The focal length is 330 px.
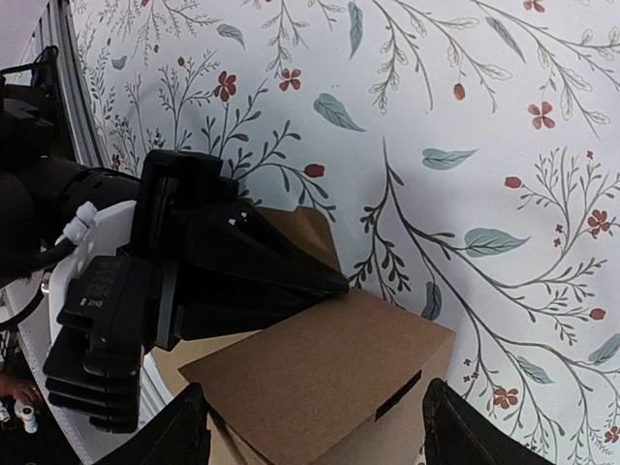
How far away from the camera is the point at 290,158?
0.584 feet

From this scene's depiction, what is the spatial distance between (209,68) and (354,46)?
9.8cm

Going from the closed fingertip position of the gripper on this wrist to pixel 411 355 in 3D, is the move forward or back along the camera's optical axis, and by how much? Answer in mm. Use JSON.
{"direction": "forward", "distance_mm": 29}

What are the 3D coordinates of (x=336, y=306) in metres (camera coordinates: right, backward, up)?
(0.012, -0.152, -0.036)

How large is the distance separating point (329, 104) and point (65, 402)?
169 mm

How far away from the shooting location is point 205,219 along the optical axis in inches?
5.32

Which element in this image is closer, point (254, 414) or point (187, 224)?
point (254, 414)

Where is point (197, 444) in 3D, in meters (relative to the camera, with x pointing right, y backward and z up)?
(-0.034, -0.080, -0.064)

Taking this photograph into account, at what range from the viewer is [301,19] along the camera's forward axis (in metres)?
0.16

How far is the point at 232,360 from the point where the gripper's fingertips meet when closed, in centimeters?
3.6

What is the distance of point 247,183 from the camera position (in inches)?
7.53

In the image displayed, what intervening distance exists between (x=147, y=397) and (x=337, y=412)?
0.27 metres

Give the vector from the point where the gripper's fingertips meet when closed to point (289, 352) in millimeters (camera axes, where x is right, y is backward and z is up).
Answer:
(-10, -28, 6)

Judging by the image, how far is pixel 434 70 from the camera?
0.461 feet

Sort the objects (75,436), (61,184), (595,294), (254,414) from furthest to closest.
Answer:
(75,436), (61,184), (595,294), (254,414)

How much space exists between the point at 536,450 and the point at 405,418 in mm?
113

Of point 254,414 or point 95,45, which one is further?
point 95,45

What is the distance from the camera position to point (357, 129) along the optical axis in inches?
6.32

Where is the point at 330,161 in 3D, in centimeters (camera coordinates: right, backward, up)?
(1.0, -16.9, 3.6)

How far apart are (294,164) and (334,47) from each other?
0.223ft

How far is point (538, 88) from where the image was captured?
12.1cm

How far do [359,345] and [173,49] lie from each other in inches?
9.06

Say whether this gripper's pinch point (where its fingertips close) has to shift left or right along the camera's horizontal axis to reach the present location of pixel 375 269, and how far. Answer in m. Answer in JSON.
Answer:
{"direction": "right", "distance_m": 0.031}

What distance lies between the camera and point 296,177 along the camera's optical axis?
0.583 ft

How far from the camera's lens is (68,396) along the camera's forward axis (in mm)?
61

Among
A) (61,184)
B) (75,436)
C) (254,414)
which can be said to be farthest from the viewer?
(75,436)

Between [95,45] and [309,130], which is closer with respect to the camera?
[309,130]
